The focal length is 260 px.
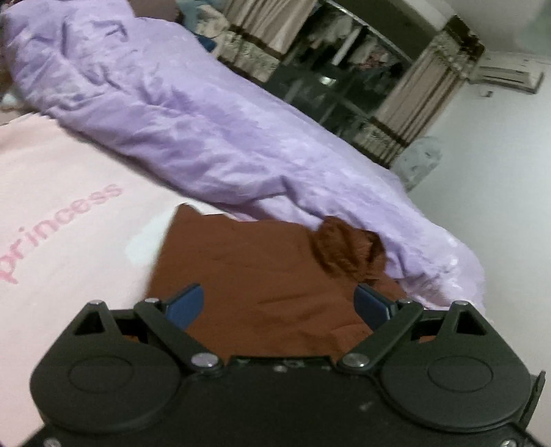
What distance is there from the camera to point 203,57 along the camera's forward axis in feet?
3.788

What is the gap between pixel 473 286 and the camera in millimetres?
773

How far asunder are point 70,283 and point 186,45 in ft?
4.447

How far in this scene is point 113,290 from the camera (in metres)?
0.203

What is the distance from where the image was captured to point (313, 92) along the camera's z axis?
2969mm

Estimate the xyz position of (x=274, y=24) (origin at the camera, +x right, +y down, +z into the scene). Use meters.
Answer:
(-0.071, -1.729, 1.739)

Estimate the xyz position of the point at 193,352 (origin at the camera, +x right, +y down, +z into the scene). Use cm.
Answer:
(-2.4, 3.5, 6.1)

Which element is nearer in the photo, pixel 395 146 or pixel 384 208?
pixel 384 208

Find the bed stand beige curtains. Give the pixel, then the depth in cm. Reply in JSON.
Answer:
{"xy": [406, 106], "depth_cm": 215.8}

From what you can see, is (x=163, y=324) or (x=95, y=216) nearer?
(x=163, y=324)

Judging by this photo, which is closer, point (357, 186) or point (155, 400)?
point (155, 400)

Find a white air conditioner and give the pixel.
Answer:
(509, 73)

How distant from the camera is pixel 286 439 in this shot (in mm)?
35

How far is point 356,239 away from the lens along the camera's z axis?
0.407 m

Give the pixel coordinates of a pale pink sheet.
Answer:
(51,213)

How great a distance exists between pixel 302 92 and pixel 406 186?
1.747 meters

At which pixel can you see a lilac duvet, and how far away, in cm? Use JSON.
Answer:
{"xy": [192, 138], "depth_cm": 39.7}

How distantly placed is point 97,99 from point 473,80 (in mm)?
3245

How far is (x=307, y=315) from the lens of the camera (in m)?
0.300

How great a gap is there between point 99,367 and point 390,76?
11.390 ft

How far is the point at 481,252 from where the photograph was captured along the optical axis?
4.554 feet

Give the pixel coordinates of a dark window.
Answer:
(330, 86)
